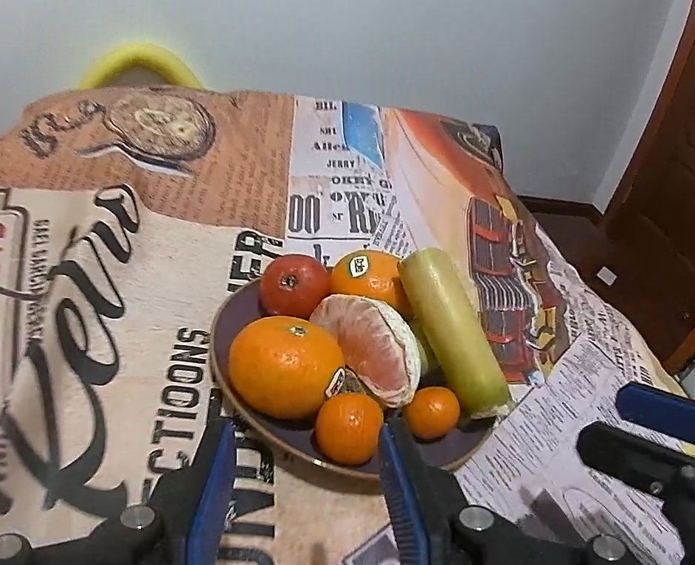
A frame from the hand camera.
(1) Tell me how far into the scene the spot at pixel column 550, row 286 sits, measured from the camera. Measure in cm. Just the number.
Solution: 44.1
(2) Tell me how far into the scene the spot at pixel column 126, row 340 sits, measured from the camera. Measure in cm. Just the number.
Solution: 27.0
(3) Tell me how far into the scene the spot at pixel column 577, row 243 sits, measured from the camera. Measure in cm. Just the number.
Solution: 189.1
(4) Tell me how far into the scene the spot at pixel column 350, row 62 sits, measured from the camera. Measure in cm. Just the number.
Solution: 125.6
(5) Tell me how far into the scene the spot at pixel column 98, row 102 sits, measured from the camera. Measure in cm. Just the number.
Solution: 42.3
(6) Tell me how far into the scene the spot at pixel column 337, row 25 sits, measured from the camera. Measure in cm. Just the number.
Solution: 116.5
